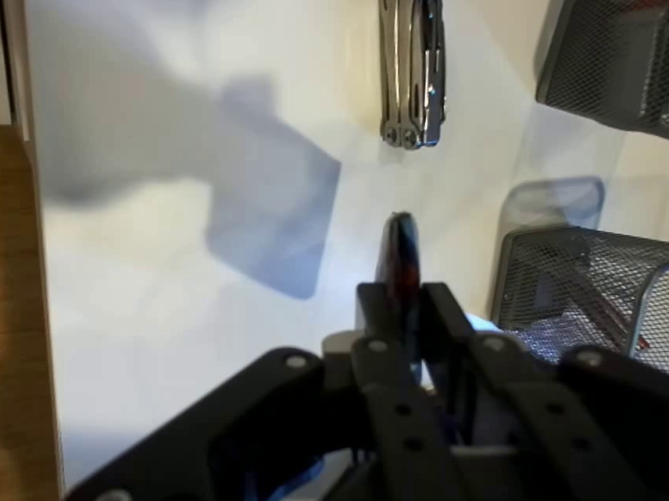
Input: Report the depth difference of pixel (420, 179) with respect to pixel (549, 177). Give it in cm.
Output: Just about -5.7 cm.
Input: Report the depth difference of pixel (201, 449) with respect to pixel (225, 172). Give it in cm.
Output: Just about -18.5 cm.
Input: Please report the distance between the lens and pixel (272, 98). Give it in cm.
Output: Roughly 27.9 cm from the viewpoint.
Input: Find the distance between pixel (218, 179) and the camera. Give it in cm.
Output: About 27.7 cm from the camera.
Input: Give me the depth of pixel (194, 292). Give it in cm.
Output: Approximately 28.8 cm.
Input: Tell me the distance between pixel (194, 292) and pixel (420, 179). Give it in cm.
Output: My estimate is 14.7 cm.
